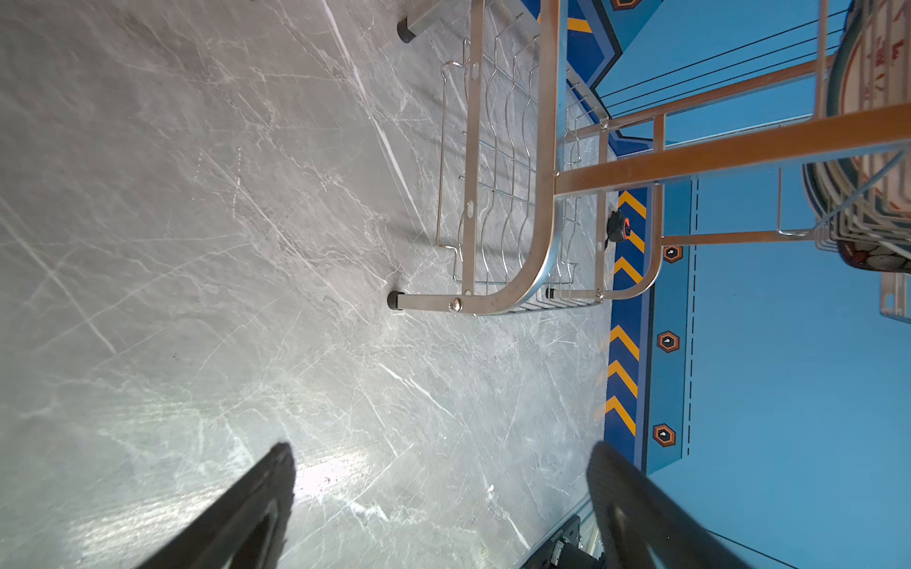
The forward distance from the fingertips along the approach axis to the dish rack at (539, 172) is 13 cm.
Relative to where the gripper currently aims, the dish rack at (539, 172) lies 6 cm right and 6 cm up.
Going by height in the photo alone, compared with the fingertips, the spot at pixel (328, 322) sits higher.
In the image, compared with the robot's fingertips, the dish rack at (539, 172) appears higher.
